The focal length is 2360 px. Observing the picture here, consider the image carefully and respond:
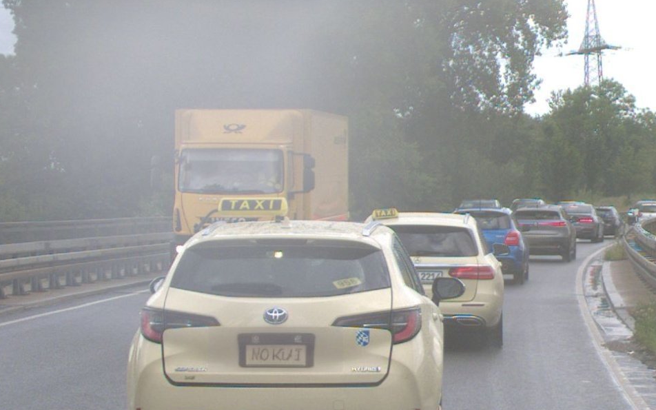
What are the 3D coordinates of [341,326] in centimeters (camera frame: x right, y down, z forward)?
(7, 64, 1244)

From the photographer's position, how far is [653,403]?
18.5m

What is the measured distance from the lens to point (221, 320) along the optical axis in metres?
12.5

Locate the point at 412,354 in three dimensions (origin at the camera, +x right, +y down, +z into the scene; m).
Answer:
(0.45, 0.79, 12.47)

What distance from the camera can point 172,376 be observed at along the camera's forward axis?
1250 centimetres

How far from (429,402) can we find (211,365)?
46.0 inches

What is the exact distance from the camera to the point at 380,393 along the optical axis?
12.4m

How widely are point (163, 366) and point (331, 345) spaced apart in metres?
0.91

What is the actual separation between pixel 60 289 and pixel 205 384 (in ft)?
88.0

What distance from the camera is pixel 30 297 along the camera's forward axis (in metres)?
36.0

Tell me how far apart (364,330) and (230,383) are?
0.77 m

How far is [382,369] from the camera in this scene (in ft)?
40.8

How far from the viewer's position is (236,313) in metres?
12.5

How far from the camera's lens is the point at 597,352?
24.9 m

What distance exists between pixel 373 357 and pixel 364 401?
0.80ft

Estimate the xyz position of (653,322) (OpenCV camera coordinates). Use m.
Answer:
(4.21, 1.51, 30.37)

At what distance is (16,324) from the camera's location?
98.3 feet

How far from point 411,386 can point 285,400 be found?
672mm
